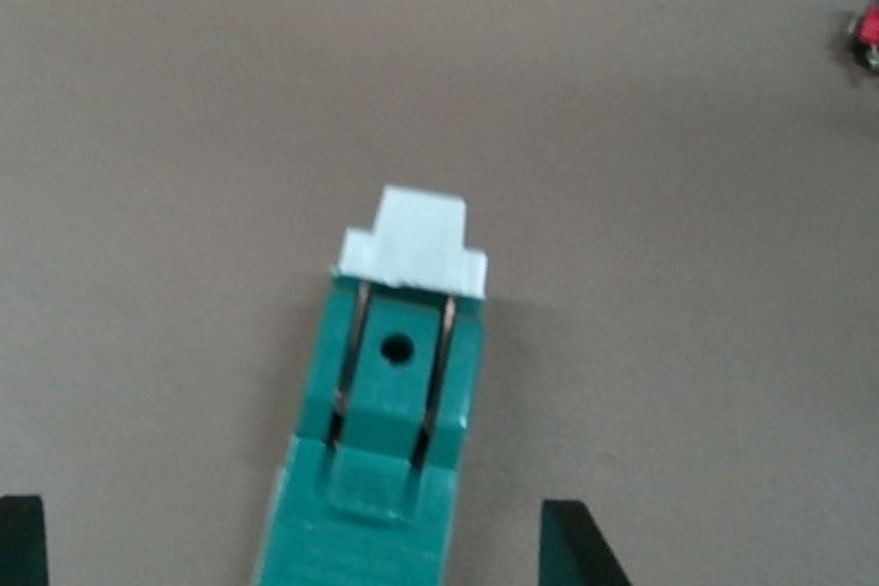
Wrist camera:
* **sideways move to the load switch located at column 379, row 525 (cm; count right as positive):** +1.8
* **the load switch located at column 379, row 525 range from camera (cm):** 20.6
